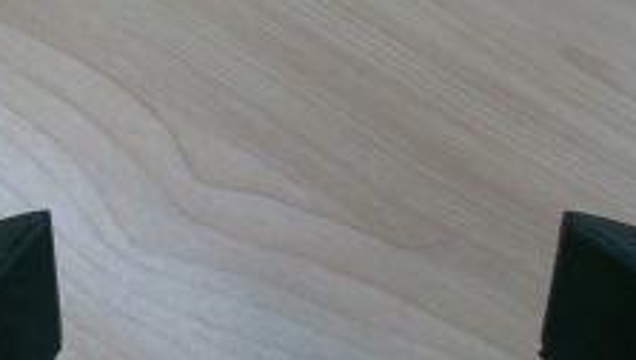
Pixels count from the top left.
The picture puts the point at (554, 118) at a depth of 19.9 cm.
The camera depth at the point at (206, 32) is 19.0 cm.
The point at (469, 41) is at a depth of 20.8 cm.
